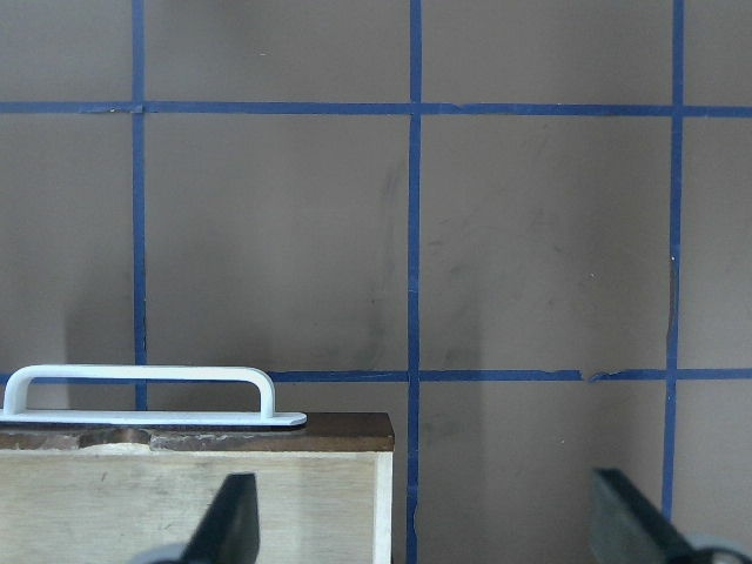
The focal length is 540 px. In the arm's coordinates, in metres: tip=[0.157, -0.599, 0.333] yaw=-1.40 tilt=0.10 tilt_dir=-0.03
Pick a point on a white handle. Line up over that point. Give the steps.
White handle: pixel (17, 411)
Spot straight below the gripper: (385, 349)
Gap right in the picture ≈ -0.236 m
Gap up in the picture ≈ -0.018 m
Picture right, in the arm's axes = (cos(yaw), sin(yaw)) = (cos(-1.40), sin(-1.40)) = (0.170, -0.985)
Picture up, in the arm's axes = (-sin(yaw), cos(yaw)) = (0.985, 0.170)
Move = gap right · picture right + gap up · picture up = -0.236 · (0.170, -0.985) + (-0.018) · (0.985, 0.170) = (-0.058, 0.229) m
Target = tip + move = (0.157, -0.599) + (-0.058, 0.229) = (0.099, -0.370) m
Distance to move = √((-0.058)² + 0.229²) = 0.236 m
Already lined up (within 0.02 m)? 0.236 ≥ 0.02, so no
